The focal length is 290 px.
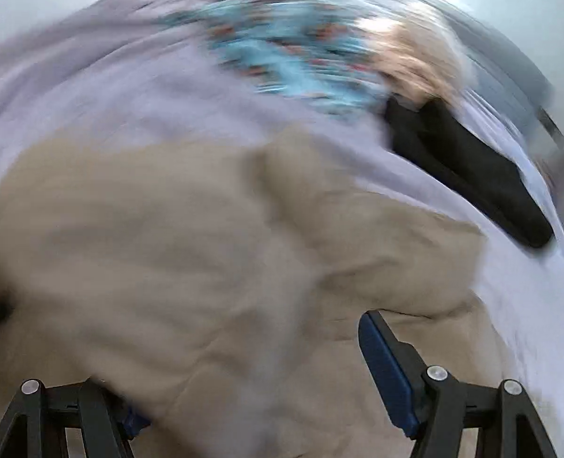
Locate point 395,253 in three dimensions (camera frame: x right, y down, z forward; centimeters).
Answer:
(8.1, 1.7, 19.6)

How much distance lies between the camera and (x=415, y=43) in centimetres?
67.1

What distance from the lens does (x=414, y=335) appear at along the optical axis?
184 mm

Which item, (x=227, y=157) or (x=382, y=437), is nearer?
(x=382, y=437)

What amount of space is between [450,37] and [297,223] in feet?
2.74

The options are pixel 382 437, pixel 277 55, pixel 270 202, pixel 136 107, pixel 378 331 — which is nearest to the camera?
pixel 378 331

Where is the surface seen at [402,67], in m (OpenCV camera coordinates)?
(0.340, -0.456, 0.672)

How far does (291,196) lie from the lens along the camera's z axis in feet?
0.67

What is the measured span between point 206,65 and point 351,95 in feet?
0.76

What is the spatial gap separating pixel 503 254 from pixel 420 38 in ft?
2.20

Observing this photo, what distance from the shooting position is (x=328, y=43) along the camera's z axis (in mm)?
528

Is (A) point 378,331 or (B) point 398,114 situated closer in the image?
(A) point 378,331

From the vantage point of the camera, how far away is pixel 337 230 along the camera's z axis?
7.66 inches

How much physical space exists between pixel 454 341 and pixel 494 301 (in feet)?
0.55

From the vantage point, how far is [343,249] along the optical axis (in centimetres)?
19.1

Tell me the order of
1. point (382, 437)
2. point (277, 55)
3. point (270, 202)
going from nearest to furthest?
point (382, 437) → point (270, 202) → point (277, 55)

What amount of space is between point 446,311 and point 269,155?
7.24 inches

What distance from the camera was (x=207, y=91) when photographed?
32.0 centimetres

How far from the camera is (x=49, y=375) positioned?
0.304 feet

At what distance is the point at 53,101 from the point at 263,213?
0.981ft

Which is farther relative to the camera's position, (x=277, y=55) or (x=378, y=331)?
(x=277, y=55)

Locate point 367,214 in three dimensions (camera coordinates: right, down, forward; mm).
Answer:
(61, -11, 202)

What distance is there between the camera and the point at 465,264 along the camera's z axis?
0.21 m
